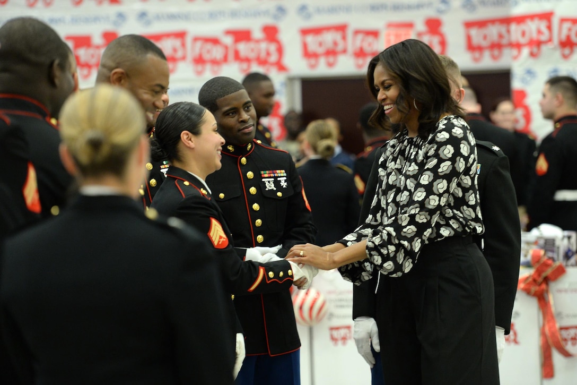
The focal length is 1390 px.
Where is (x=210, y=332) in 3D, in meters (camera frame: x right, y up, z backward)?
(-0.16, -0.29, -2.84)

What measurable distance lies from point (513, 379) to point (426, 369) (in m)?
4.17

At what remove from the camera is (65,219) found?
8.89 ft

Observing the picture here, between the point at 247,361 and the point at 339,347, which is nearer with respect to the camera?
the point at 247,361

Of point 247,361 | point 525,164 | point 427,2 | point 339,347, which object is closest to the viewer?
point 247,361

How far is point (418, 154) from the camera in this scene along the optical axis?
481 centimetres

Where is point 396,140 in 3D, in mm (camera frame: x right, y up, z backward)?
(406, 194, -5234)

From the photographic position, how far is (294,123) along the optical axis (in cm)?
1637

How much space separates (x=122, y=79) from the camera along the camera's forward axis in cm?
542

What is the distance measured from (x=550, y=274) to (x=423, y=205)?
4.05 metres

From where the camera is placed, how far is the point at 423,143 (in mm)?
4809

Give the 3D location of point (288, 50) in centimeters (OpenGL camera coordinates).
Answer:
(0, 167, -1644)

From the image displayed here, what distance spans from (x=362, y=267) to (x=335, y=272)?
12.7 feet

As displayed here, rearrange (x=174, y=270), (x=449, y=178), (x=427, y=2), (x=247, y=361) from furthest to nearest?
(x=427, y=2), (x=247, y=361), (x=449, y=178), (x=174, y=270)

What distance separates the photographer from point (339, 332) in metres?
9.12

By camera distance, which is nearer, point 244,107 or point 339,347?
point 244,107

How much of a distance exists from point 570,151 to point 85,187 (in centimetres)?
846

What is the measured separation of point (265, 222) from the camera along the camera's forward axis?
574cm

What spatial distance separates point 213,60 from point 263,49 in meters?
0.60

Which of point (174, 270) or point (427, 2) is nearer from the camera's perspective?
point (174, 270)

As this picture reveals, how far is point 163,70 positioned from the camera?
5.53 meters

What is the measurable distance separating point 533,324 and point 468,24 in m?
7.76

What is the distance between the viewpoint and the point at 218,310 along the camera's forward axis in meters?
2.89
